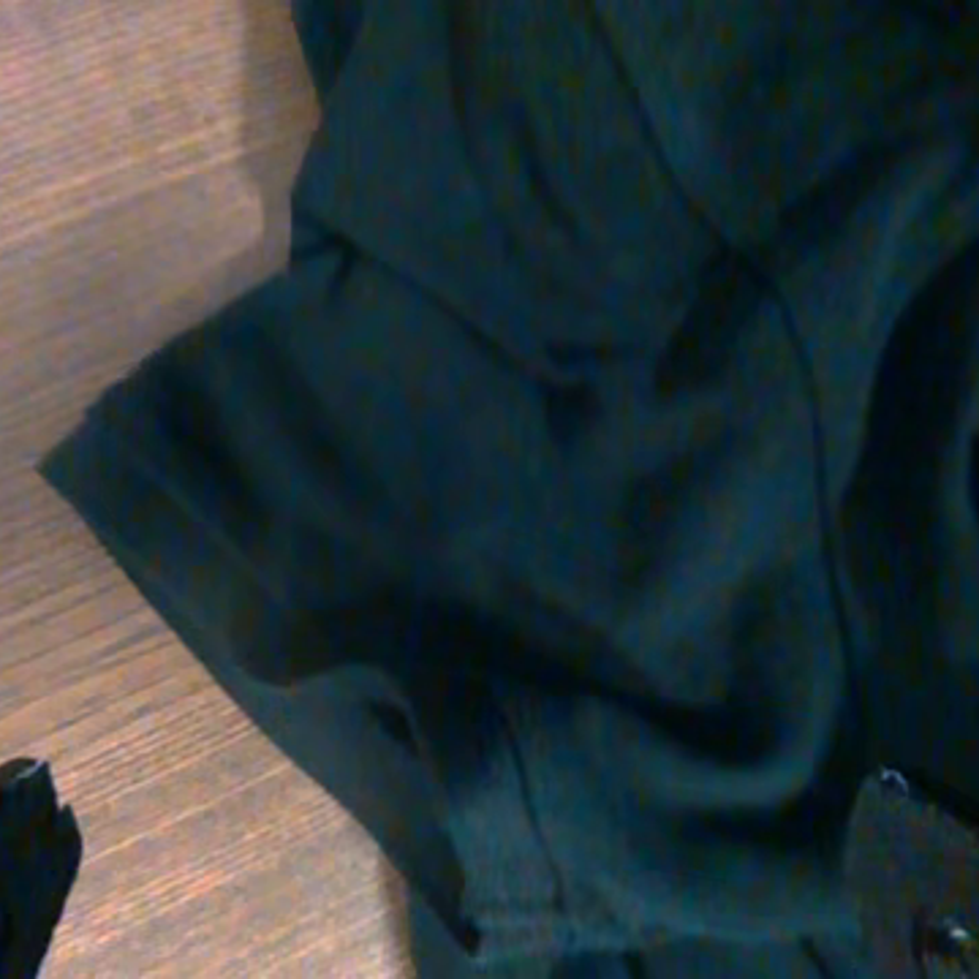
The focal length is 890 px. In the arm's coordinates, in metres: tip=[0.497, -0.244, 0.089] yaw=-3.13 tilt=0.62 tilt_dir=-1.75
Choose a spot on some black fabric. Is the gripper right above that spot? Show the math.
Black fabric: pixel (607, 515)
Where the gripper would land: (399, 734)
Gap right in the image: about 0.045 m
Gap up in the image: about 0.046 m
Image right, in the arm's axes = (cos(yaw), sin(yaw)) = (cos(-3.13), sin(-3.13)) = (-1.000, -0.012)
Image up, in the arm's axes = (-sin(yaw), cos(yaw)) = (0.012, -1.000)
Move = gap right * image right + gap up * image up = 0.045 * (-1.000, -0.012) + 0.046 * (0.012, -1.000) = (-0.044, -0.047) m
New position = tip + move = (0.497, -0.244) + (-0.044, -0.047) = (0.453, -0.291) m
Length of the move = sqrt((-0.044)^2 + (-0.047)^2) = 0.064 m
Lined up (within 0.02 m)? 0.064 >= 0.02, so no
